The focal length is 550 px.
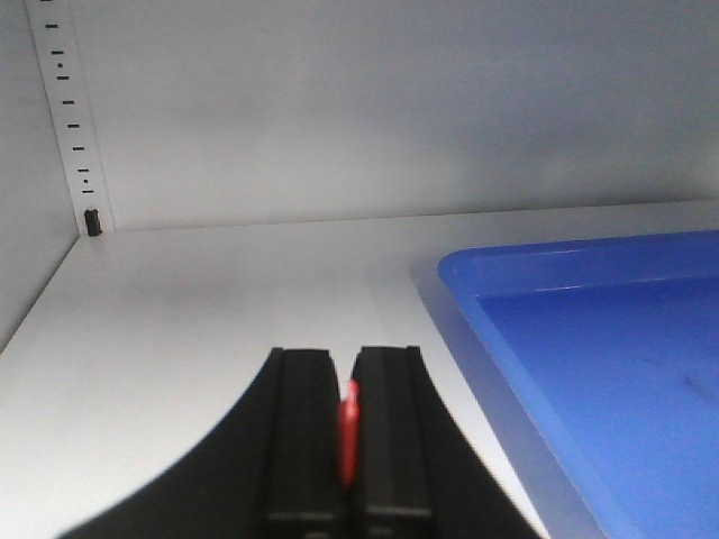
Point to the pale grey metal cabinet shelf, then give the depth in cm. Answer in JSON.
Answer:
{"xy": [202, 303], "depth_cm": 41.2}

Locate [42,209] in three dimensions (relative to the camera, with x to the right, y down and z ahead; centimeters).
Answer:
(-23.9, -2.7, 43.6)

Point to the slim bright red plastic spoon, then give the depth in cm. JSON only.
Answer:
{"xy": [351, 434], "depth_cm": 8.7}

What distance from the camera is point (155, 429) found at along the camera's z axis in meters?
0.301

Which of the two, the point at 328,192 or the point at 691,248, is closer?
the point at 691,248

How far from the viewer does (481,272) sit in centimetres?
40.6

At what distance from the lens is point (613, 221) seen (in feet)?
1.792

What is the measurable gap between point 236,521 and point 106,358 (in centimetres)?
32.3

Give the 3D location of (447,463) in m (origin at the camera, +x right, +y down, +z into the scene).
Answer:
(0.014, 0.031, 0.080)

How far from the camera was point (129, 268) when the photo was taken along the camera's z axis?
1.499ft

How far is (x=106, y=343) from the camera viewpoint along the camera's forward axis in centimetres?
36.8

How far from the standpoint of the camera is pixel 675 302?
1.334 feet

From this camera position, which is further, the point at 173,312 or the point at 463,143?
the point at 463,143

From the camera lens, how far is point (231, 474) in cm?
7.3

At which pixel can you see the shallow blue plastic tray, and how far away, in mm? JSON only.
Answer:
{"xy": [584, 372], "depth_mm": 335}

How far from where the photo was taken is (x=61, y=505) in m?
0.258

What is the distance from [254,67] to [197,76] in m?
0.049

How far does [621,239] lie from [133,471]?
373 millimetres

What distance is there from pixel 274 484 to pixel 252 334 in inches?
12.16

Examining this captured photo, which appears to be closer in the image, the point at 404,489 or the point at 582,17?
the point at 404,489
